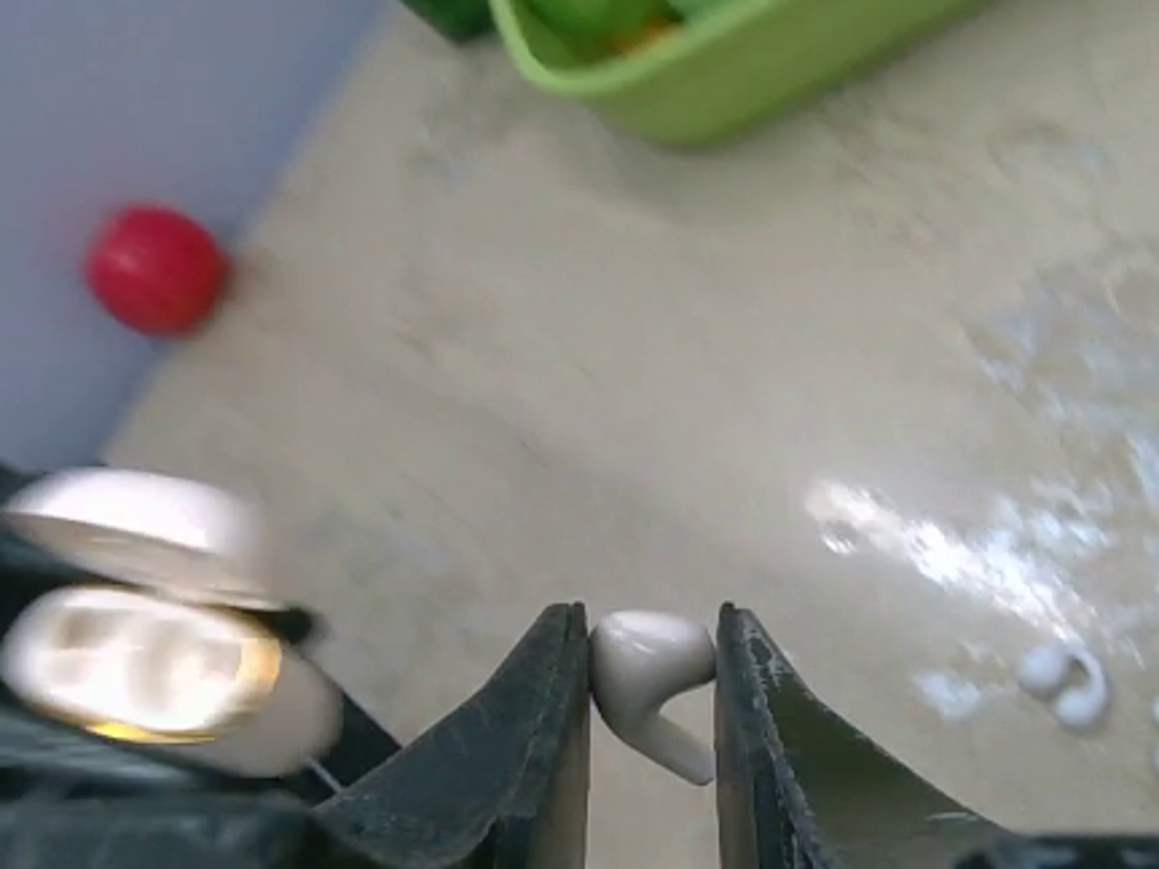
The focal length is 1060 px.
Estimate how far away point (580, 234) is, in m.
0.521
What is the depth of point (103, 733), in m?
0.175
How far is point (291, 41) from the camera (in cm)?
68.1
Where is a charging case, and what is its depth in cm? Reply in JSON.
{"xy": [146, 655], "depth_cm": 16.8}
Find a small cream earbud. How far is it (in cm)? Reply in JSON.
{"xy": [1058, 674], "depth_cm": 32.8}
